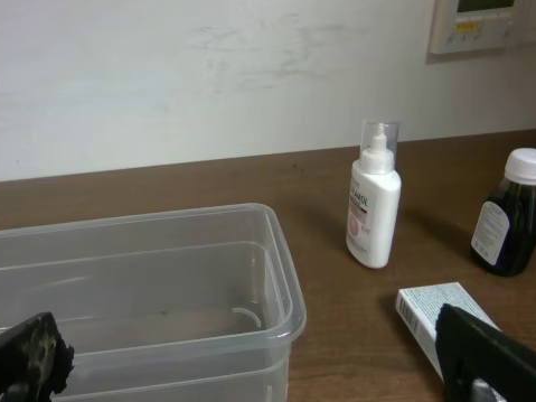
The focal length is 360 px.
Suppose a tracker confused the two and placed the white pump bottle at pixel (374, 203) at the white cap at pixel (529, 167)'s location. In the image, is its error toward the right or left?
right
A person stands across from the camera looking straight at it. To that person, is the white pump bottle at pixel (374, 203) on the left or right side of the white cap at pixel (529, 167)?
right
